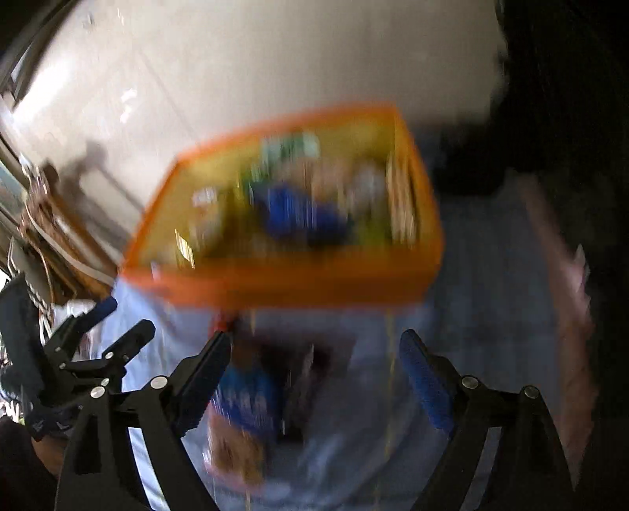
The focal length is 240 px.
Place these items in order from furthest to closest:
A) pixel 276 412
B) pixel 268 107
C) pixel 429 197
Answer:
pixel 268 107, pixel 276 412, pixel 429 197

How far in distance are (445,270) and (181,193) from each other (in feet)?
1.259

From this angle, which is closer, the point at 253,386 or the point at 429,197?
the point at 429,197

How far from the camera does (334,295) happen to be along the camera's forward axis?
7.92 inches

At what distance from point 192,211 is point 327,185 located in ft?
0.751

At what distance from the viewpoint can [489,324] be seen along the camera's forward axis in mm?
211

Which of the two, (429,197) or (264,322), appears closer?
(429,197)

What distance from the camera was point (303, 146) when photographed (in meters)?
0.284

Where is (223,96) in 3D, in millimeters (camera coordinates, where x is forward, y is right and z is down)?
(263, -131, -242)

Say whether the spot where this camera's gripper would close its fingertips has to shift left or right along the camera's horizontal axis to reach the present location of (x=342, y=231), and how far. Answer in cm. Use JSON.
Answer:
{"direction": "right", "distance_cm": 2.5}

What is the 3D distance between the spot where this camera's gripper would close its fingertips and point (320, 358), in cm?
13.0

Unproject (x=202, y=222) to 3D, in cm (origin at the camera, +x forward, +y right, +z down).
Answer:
(23.1, -11.9, -4.6)

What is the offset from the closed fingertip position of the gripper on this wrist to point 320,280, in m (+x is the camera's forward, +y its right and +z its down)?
(0.041, 0.002, -0.027)

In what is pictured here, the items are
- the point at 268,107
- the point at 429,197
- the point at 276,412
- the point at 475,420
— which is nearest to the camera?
the point at 475,420

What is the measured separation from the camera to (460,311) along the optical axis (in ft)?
0.746

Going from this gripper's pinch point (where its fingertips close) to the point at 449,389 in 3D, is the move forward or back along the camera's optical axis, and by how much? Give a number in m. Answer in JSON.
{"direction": "back", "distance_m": 0.064}

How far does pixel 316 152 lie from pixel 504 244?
278 mm

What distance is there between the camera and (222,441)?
193 millimetres

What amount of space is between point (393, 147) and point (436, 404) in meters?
0.309

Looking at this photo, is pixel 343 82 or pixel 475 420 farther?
pixel 343 82

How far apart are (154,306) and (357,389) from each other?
0.336 meters

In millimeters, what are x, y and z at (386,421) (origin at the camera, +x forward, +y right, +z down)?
(197, 70, 154)

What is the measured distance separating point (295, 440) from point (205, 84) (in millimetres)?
460

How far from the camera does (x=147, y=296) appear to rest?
350 mm

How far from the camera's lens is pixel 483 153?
21.5cm

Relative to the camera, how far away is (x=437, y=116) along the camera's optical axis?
265mm

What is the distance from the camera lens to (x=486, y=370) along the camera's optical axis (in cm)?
19.0
